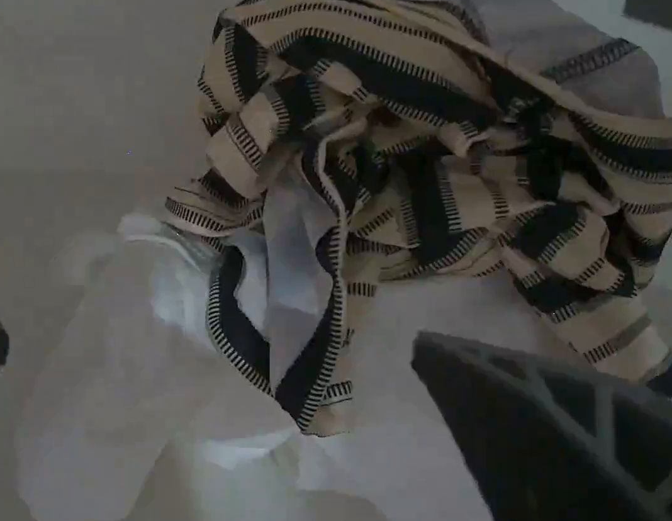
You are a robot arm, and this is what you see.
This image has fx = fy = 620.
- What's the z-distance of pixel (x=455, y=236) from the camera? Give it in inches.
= 9.9
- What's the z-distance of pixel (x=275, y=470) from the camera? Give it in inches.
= 13.3
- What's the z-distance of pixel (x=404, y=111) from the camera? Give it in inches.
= 9.3
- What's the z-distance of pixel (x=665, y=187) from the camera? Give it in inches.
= 10.1
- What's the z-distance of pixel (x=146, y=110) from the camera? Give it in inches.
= 25.2
